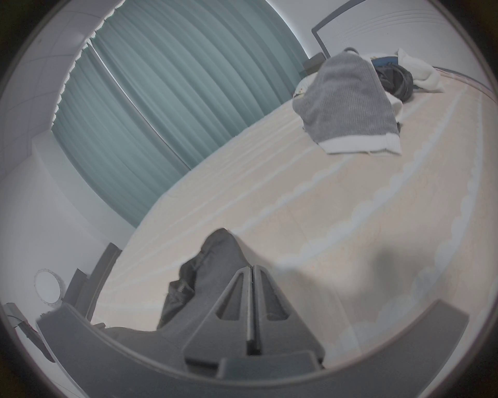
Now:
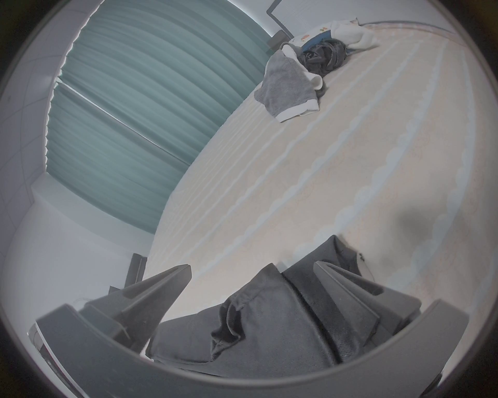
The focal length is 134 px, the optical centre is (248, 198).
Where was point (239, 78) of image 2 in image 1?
[265, 92]
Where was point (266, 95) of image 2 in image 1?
[315, 106]
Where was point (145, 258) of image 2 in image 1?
[119, 251]
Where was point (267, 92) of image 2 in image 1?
[318, 103]
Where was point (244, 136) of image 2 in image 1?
[262, 156]
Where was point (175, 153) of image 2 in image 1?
[179, 152]
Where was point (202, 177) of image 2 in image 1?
[195, 193]
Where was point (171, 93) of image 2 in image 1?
[192, 89]
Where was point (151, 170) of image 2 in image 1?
[150, 163]
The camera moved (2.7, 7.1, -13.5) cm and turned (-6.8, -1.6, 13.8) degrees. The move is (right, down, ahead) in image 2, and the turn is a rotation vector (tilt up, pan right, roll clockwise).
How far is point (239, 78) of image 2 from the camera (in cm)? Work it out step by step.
In image 1: (265, 92)
Lens distortion: too large to triangulate
Estimated depth ≈ 109.0 cm
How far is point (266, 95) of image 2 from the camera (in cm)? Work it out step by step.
In image 1: (315, 106)
Lens distortion: too large to triangulate
Estimated depth ≈ 29.6 cm
